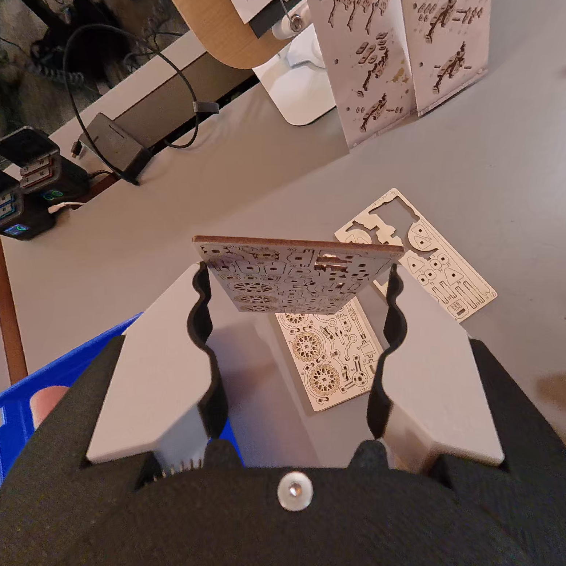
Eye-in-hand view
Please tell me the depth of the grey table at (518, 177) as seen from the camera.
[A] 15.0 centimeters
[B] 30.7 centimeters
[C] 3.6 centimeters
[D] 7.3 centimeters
B
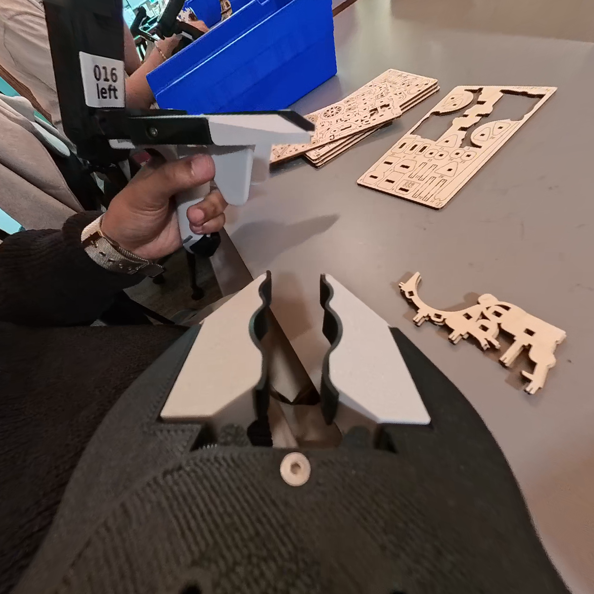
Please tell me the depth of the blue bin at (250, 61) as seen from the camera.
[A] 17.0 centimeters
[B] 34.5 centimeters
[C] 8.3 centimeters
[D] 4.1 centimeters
B
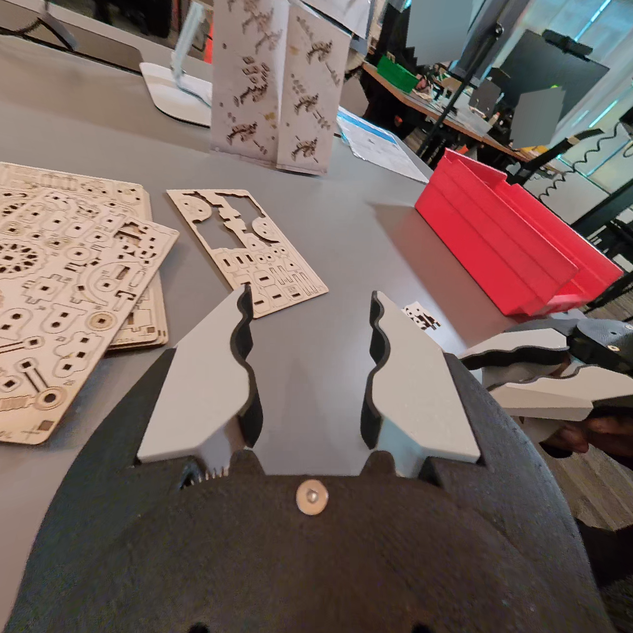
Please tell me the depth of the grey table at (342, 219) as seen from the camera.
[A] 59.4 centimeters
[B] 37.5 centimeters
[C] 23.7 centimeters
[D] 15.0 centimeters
B
